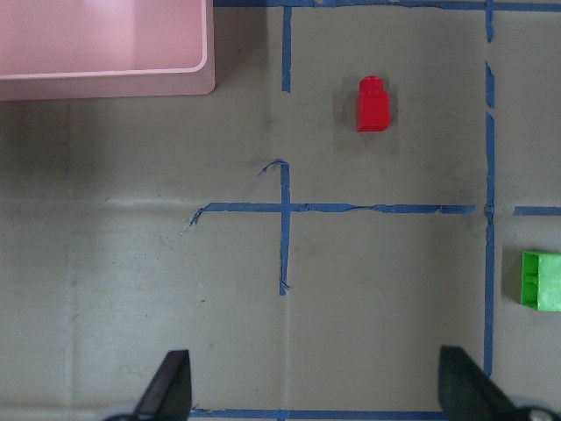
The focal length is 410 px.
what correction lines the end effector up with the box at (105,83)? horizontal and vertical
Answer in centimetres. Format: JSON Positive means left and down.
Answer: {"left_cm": 18.8, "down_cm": -15.5}
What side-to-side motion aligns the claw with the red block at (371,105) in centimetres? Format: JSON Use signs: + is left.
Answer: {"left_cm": -8.4}
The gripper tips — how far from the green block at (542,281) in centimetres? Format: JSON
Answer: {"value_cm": 38.9}
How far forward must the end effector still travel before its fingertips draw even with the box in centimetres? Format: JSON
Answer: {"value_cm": 26.1}
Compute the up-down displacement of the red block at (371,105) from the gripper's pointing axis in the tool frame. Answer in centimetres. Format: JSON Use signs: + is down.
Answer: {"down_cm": -13.9}
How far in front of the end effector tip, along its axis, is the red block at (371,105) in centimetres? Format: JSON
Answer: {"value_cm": 30.1}
